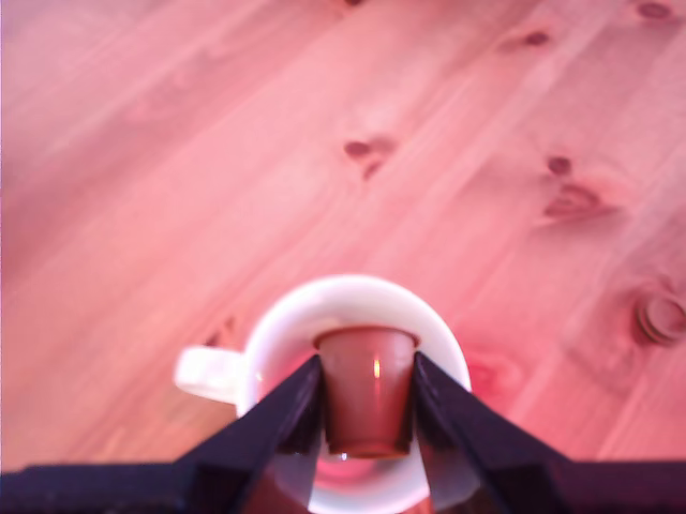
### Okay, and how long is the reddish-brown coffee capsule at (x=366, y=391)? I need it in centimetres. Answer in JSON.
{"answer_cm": 2.9}

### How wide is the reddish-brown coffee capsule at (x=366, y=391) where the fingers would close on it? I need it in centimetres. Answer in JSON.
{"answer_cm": 2.1}

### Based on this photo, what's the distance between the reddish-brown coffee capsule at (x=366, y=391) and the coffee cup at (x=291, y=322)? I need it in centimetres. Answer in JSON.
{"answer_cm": 7.5}

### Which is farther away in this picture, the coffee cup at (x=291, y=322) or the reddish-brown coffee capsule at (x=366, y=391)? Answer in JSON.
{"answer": "coffee cup"}

